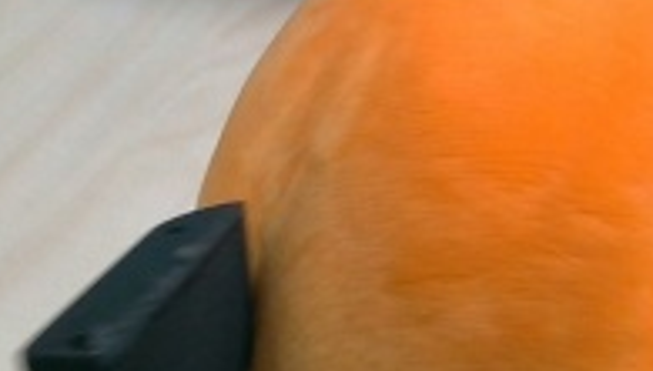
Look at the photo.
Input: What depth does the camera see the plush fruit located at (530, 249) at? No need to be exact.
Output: Estimated at 7 cm.
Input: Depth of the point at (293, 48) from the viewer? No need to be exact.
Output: I'd estimate 10 cm.
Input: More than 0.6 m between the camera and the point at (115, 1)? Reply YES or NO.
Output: NO.
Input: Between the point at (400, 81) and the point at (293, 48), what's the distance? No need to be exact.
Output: It's about 2 cm.
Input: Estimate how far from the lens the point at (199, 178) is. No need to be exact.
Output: The point at (199, 178) sits about 22 cm away.
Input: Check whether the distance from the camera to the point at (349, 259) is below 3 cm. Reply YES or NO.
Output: NO.
